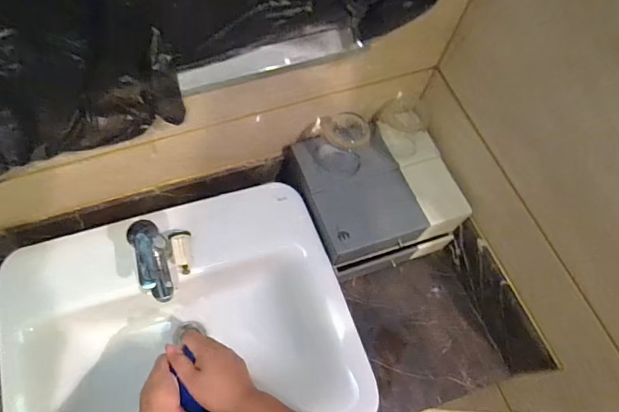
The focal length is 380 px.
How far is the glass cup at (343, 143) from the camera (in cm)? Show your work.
Opposite edges: (344, 112), (344, 174)
Actual size ≈ 10.6 cm
Size in the image = 174 - 112 = 62 px
Depth = focal length * actual size / size in the image = 380 * 10.6 / 62 = 65.0 cm
